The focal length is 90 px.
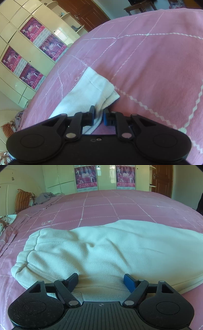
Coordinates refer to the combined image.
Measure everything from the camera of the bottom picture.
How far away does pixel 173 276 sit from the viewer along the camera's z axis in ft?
0.48

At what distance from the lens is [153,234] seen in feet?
0.80

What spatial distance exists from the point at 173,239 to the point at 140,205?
332mm

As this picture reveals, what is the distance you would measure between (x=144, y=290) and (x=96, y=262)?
4.62 inches

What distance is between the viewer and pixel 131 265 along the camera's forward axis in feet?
0.57

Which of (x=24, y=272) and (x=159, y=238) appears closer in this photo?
(x=24, y=272)

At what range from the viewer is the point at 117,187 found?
58.93 inches

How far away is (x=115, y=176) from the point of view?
4.393 feet

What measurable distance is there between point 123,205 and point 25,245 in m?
0.48

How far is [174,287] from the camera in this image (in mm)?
129

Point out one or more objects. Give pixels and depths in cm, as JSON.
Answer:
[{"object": "gathered waistband", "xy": [29, 253], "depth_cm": 16.6}, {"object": "pink bed", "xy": [114, 206], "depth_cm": 44.6}, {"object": "white pants", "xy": [107, 253], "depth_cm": 19.8}]

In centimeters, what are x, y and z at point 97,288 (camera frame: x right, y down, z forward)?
(-0.6, 5.4, 13.9)

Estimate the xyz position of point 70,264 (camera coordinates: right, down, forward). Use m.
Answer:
(-0.058, 0.022, 0.167)

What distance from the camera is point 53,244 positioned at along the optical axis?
199 mm

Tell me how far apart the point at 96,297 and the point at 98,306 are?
0.227 ft

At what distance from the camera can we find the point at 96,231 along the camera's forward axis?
9.99 inches

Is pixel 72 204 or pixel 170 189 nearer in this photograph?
pixel 72 204

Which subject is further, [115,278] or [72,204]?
[72,204]
